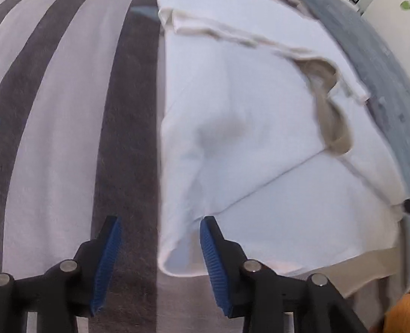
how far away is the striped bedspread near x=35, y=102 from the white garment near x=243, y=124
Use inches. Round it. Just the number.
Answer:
6
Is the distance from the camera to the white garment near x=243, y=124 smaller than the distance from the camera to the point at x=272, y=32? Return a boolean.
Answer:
true
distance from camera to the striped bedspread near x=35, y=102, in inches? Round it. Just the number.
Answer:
5
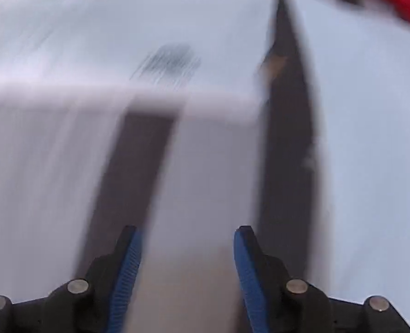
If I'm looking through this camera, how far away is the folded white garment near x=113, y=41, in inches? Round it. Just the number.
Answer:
9
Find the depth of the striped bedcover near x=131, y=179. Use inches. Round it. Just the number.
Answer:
8
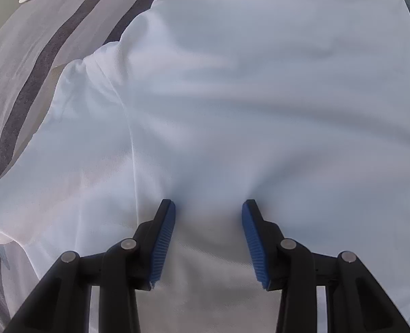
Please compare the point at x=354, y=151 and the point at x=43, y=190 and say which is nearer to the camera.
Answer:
point at x=354, y=151
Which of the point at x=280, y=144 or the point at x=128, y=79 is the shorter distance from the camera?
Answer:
point at x=280, y=144
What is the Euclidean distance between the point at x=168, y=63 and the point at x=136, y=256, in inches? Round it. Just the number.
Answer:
5
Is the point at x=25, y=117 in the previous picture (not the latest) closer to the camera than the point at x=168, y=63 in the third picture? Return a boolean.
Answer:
false
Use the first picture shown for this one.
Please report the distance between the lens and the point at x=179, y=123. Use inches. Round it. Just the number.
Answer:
6
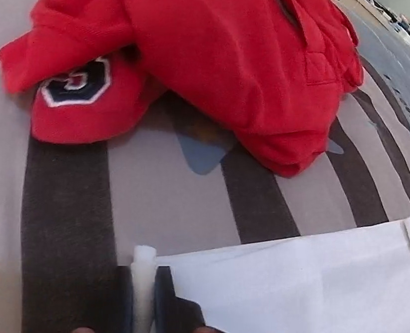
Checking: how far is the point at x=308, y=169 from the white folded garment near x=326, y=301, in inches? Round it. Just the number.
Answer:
3
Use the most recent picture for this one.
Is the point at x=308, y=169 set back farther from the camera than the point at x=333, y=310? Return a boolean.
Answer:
true
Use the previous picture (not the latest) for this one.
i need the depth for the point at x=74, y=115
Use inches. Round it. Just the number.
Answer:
6
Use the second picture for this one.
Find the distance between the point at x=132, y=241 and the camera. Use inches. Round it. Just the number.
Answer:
4
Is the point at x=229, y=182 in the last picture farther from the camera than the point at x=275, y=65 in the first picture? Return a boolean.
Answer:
false
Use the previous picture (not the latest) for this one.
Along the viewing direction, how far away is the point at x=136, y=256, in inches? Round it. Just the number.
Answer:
3
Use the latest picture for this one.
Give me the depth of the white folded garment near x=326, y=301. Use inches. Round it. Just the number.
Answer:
6
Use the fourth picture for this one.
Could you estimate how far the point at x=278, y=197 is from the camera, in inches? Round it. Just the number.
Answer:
7
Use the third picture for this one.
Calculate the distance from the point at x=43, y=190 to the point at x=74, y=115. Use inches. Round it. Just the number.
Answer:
3
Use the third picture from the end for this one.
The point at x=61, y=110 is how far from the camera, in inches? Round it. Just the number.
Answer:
8
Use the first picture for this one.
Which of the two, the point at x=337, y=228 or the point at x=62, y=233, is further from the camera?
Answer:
point at x=337, y=228
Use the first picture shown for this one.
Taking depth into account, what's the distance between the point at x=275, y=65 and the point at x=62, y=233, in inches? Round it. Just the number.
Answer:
10
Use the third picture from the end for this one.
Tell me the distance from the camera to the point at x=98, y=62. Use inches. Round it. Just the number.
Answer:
9
